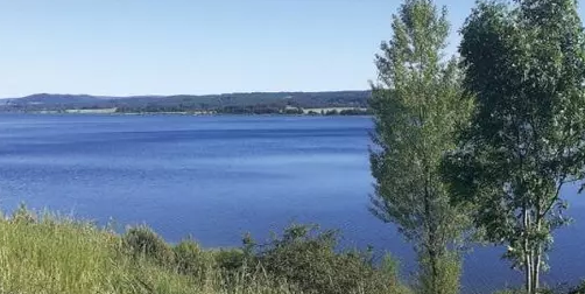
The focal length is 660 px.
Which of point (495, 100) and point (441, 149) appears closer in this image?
point (495, 100)

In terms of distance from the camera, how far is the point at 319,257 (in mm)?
16633

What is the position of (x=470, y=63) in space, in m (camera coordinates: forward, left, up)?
(16.01, -4.35, 2.04)

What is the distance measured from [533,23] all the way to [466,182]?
160 inches

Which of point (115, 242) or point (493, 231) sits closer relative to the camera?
point (115, 242)

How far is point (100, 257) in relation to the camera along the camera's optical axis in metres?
7.59

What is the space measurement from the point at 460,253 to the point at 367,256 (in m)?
5.76

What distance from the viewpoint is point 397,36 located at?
84.9 ft

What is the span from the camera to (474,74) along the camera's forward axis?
15738mm

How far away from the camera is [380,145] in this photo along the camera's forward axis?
86.7 feet

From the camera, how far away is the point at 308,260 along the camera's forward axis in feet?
53.7

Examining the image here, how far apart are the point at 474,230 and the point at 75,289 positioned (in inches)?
848

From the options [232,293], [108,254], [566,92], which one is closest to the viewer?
[232,293]

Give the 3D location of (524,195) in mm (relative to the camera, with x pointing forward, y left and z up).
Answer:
(15199, -5436, -1132)

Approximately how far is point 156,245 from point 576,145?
1306cm

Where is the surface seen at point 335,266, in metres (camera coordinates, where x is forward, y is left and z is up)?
(16.33, -1.07, -2.99)

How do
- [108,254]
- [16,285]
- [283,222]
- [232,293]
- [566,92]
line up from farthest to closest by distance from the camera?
[283,222] > [566,92] > [108,254] > [232,293] > [16,285]

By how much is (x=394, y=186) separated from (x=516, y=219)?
31.7ft

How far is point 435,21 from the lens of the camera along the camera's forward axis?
25654 mm

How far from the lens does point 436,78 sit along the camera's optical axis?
2513 cm

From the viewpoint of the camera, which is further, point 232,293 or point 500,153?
point 500,153

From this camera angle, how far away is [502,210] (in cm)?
1572

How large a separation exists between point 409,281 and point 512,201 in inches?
515
